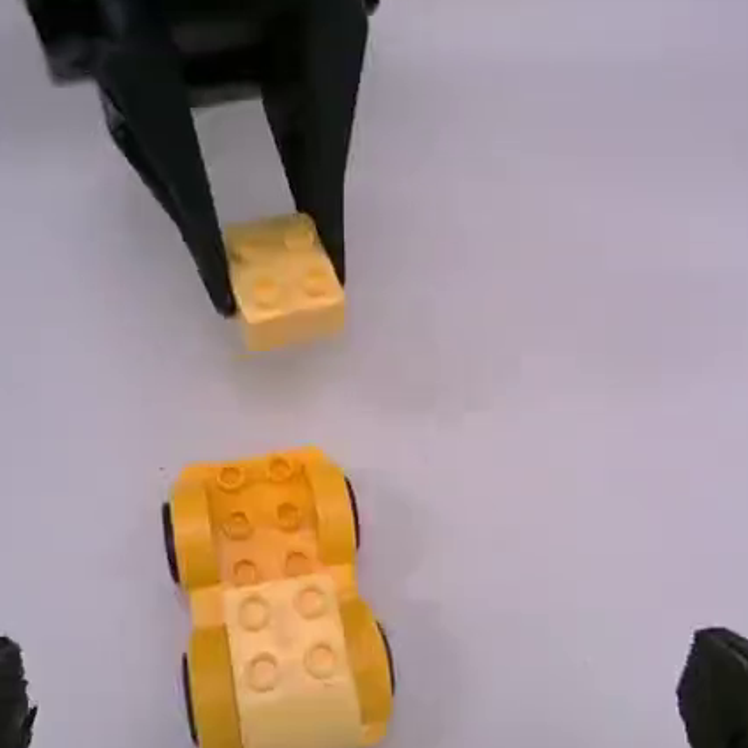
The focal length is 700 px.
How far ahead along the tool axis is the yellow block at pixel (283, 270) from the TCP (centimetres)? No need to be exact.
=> Approx. 14 cm.
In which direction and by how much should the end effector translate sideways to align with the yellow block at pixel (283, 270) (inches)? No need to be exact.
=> Should be 1 in to the left.
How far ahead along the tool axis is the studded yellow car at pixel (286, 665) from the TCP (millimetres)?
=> About 68 mm along the axis.
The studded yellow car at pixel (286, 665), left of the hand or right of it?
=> Left for the studded yellow car at pixel (286, 665).
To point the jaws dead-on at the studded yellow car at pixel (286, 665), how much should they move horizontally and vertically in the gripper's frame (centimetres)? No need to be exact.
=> Go 2 cm to the left and 7 cm down.
